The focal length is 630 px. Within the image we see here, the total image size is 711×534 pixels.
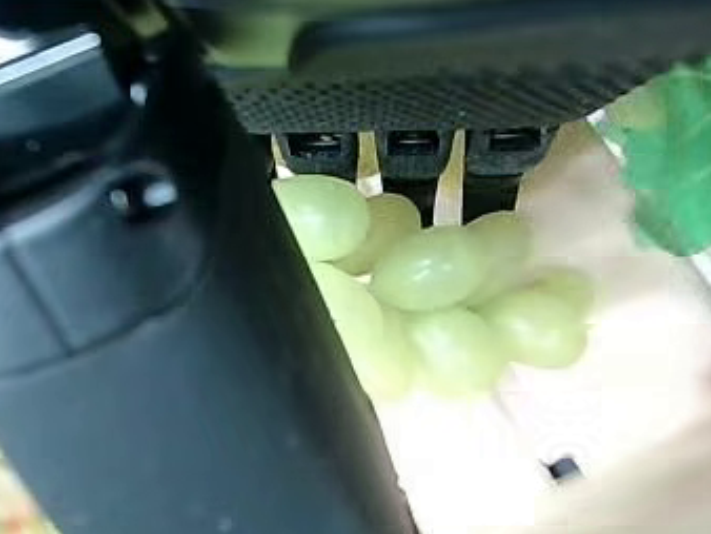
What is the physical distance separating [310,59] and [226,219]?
0.053 feet

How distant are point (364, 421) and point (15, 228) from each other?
48mm

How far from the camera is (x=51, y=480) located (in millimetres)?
61

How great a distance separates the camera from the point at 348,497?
0.258 ft

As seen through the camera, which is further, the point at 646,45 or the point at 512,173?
the point at 512,173

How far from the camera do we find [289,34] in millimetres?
56

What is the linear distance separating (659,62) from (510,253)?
80 millimetres

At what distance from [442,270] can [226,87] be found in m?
0.07

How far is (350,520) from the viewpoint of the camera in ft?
0.26

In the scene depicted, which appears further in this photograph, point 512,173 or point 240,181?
point 512,173

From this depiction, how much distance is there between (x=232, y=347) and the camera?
61 millimetres

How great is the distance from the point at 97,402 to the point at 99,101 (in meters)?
0.03

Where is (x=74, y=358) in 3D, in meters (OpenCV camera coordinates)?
(-0.026, 0.008, 0.055)

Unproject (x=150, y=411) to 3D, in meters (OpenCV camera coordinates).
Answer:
(-0.020, 0.014, 0.059)

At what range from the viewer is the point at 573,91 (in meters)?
0.08

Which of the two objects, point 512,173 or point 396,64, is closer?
point 396,64

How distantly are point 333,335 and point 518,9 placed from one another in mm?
40

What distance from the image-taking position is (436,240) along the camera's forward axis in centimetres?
13.8

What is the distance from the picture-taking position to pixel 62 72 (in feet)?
0.16

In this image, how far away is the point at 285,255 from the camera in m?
0.07

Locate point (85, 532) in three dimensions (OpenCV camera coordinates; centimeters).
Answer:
(-3.0, 2.9, 6.6)
